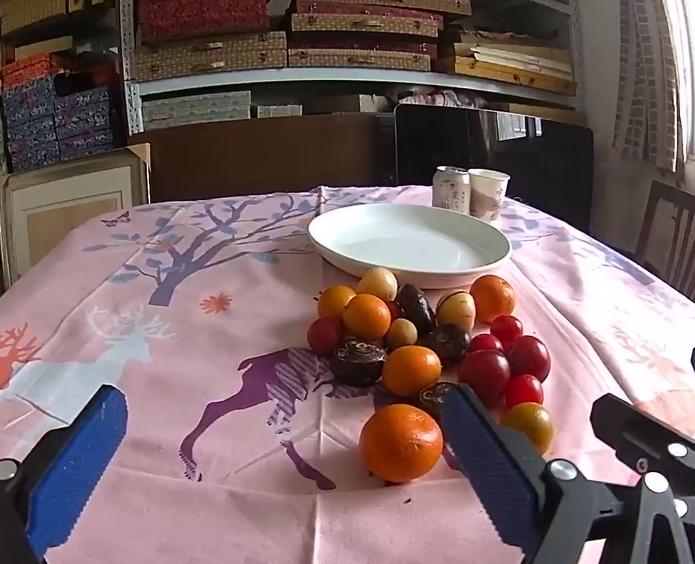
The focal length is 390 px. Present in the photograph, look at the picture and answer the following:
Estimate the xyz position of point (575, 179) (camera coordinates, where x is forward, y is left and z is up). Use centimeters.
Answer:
(141.9, -100.4, 43.2)

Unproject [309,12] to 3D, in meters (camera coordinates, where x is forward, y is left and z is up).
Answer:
(1.105, 0.093, 0.942)

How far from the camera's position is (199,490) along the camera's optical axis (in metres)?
0.177

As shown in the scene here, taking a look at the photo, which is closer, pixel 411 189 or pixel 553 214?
pixel 411 189

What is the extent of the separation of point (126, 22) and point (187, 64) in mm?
298

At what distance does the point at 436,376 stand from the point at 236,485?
5.75 inches

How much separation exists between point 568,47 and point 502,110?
570 millimetres

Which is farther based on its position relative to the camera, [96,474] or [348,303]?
[348,303]

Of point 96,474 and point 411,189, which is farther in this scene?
point 411,189

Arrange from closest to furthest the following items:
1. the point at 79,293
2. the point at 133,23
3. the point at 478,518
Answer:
1. the point at 478,518
2. the point at 79,293
3. the point at 133,23

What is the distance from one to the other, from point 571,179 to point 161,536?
1.752 m

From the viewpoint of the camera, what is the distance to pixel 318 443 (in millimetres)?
220

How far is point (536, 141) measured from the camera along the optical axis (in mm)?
1342

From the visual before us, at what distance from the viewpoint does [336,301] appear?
316 mm

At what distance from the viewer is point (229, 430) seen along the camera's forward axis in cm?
22.3

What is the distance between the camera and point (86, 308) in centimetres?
33.2

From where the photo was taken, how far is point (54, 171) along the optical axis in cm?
104.0

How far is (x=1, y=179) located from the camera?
970mm

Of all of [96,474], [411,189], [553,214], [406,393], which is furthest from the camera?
[553,214]

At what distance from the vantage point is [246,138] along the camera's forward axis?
4.002 ft

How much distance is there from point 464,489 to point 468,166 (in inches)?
51.62

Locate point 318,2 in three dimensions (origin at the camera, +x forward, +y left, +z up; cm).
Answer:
(112.5, 6.1, 100.6)

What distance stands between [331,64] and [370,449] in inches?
51.73
